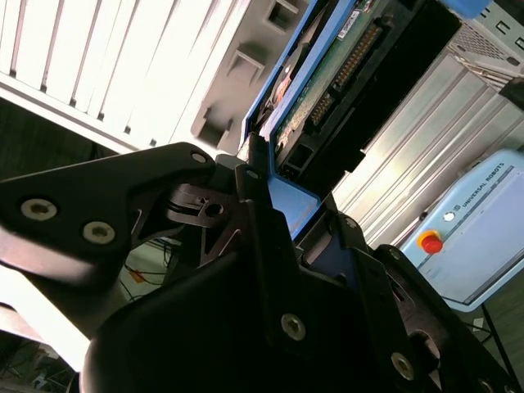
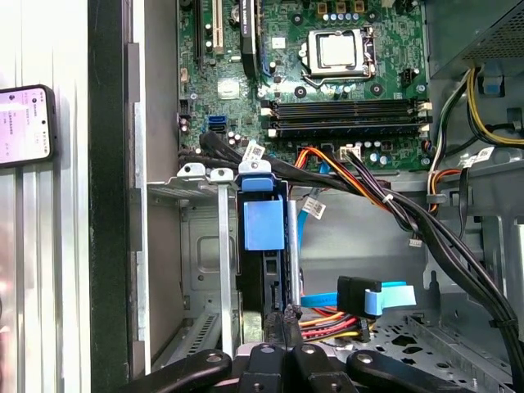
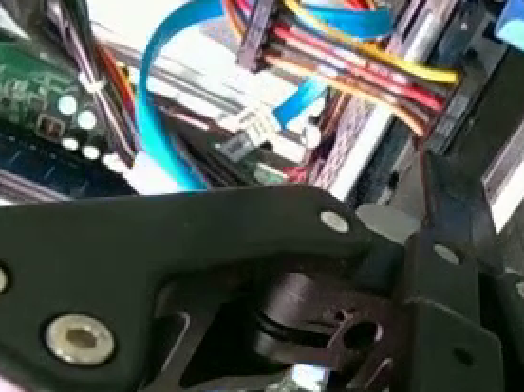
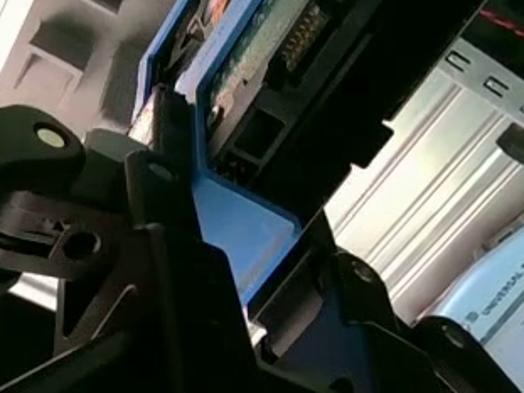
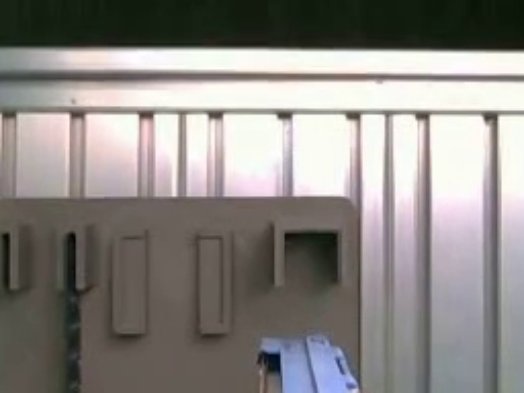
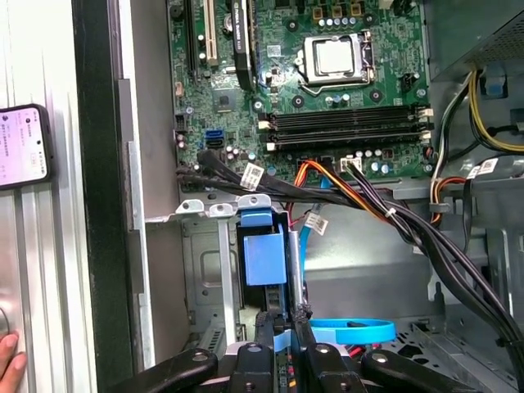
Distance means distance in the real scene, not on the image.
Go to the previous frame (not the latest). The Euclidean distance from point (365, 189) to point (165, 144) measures 11.7cm.
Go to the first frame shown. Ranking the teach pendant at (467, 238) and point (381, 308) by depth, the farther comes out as the teach pendant at (467, 238).
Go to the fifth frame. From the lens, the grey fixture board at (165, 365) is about 45.0cm away.
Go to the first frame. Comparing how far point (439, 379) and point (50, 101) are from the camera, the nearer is point (439, 379).
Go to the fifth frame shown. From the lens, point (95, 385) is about 45.1cm away.
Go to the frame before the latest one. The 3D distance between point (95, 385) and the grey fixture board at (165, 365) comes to 4.0cm.
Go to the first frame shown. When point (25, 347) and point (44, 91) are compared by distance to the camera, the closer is point (44, 91).
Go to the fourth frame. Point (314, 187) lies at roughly 14.1cm from the camera.
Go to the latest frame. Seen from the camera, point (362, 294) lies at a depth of 32.7cm.
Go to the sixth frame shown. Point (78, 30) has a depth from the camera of 15.7cm.
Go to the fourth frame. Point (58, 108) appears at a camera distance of 45.6cm.
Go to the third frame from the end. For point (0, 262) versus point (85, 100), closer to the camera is point (0, 262).
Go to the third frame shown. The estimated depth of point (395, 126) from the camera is 19.1cm.
